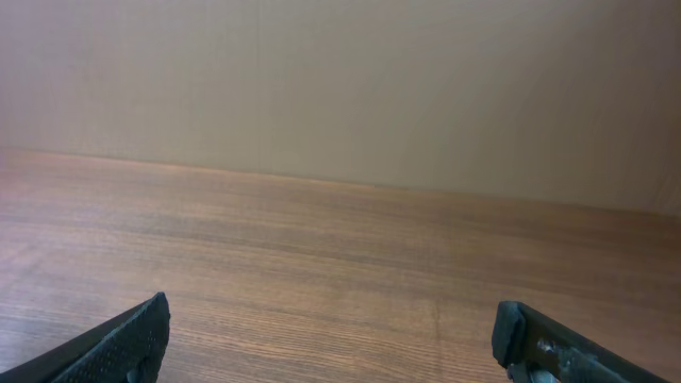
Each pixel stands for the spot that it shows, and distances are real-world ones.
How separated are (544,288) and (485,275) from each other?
0.210 feet

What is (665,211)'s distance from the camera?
59.3 cm

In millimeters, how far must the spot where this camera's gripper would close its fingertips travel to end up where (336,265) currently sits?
325

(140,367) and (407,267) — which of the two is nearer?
(140,367)

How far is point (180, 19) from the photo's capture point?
0.563 metres

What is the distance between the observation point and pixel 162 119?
640 mm

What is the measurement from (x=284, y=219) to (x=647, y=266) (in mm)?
488

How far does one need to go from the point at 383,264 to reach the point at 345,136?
0.879ft

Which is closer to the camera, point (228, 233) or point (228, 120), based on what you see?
point (228, 233)

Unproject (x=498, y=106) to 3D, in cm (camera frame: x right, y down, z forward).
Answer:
(26.2, -13.6, 55.8)

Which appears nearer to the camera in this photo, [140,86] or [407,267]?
[407,267]

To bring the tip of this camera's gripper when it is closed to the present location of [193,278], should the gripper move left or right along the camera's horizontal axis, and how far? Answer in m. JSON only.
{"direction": "left", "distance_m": 0.158}

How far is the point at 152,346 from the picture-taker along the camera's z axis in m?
0.086

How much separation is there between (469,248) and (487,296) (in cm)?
9.5

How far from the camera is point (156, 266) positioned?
0.394 metres

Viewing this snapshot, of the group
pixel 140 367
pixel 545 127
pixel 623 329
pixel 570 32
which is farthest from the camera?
pixel 545 127

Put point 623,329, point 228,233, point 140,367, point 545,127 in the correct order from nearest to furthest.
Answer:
point 140,367 → point 623,329 → point 228,233 → point 545,127

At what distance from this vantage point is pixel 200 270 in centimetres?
39.1

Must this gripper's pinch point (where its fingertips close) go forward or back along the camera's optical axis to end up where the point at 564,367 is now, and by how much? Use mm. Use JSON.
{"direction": "back", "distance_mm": 25}

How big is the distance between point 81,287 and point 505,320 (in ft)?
1.356

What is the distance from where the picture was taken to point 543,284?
0.402m

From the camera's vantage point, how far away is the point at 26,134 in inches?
27.15

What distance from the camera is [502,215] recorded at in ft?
1.815

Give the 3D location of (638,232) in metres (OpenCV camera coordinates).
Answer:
(0.466, 0.065, 0.527)

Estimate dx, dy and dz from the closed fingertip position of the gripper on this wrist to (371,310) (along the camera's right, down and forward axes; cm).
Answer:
(3.6, 8.7, 25.7)

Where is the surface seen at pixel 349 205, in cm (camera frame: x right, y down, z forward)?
(2.0, 2.4, 55.5)

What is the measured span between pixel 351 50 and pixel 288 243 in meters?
0.321
